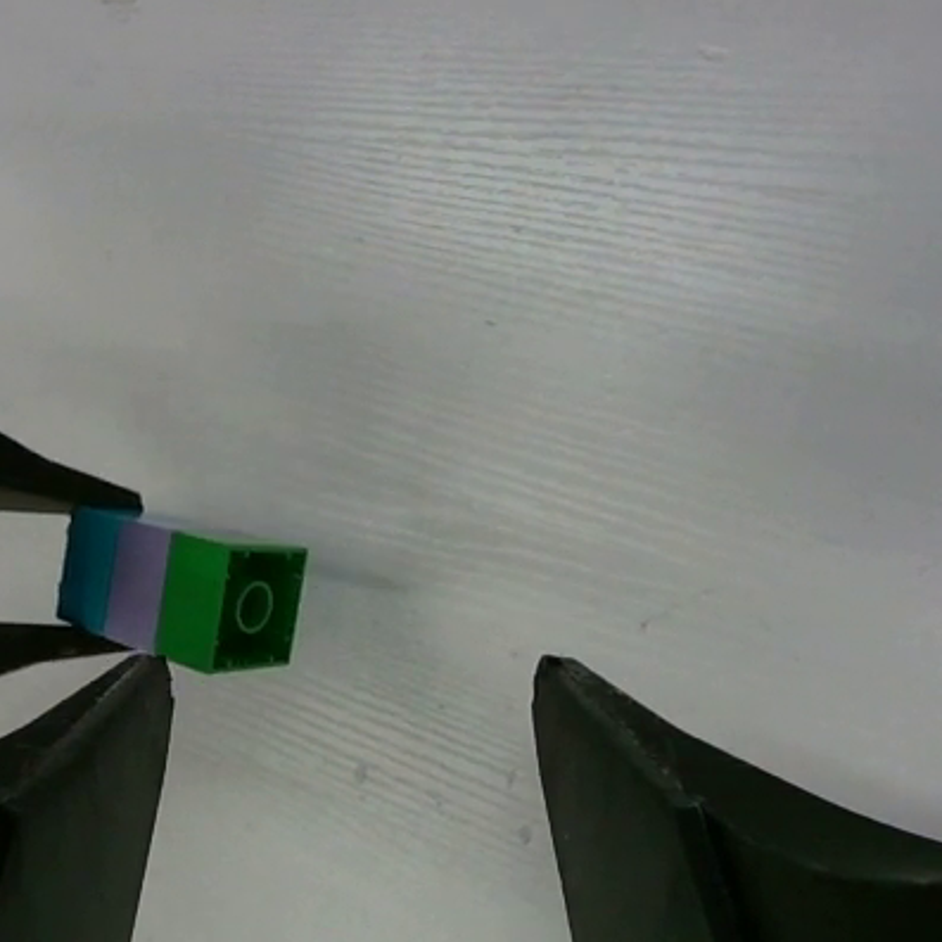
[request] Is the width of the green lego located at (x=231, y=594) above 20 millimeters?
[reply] yes
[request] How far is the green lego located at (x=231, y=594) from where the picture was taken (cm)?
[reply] I'd say 22.6 centimeters.
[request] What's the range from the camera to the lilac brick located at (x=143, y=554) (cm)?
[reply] Close to 23.7 centimeters.
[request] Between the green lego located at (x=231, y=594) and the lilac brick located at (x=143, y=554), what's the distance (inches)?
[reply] Looks like 1.1 inches.
